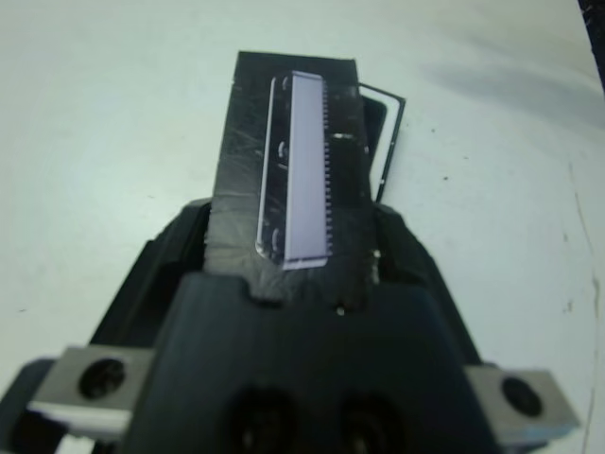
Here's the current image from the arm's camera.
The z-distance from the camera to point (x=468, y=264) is 176 mm.
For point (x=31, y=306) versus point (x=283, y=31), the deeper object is point (x=283, y=31).
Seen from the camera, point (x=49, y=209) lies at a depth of 168 mm.
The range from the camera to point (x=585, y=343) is 158 mm.
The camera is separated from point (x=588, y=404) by 143 mm.
